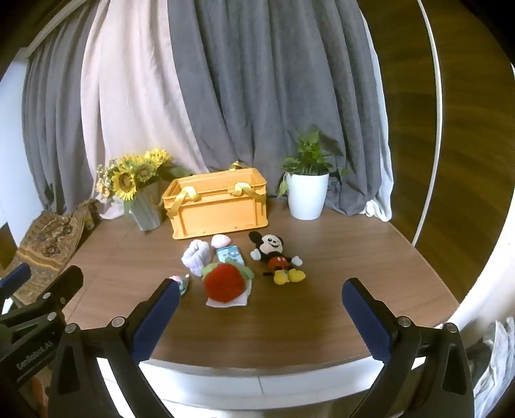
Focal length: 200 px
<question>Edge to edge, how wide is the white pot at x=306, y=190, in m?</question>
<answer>Just about 0.117 meters.</answer>
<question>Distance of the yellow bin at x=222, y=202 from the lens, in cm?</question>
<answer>Its depth is about 53.3 centimeters.</answer>
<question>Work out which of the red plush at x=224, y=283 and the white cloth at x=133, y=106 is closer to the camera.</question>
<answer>The red plush is nearer the lens.</answer>
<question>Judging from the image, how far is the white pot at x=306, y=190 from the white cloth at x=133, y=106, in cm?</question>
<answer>68.9 centimeters</answer>
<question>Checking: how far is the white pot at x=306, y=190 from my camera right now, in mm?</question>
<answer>Roughly 571 millimeters from the viewpoint.</answer>
